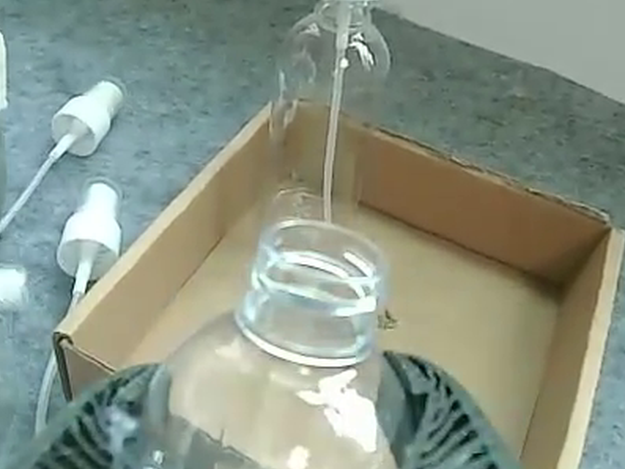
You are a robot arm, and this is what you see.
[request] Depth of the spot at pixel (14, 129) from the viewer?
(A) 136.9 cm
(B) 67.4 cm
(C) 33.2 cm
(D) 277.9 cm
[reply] C
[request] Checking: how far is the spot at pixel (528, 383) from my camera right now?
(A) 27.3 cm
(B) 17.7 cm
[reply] A
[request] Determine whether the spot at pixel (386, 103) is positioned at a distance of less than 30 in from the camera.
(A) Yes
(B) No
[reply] A
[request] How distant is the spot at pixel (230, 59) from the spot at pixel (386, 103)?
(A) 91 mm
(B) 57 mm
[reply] A
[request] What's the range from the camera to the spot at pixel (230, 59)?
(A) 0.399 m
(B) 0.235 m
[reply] A
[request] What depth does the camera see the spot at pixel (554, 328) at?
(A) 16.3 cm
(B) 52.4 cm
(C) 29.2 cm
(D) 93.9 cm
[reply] C
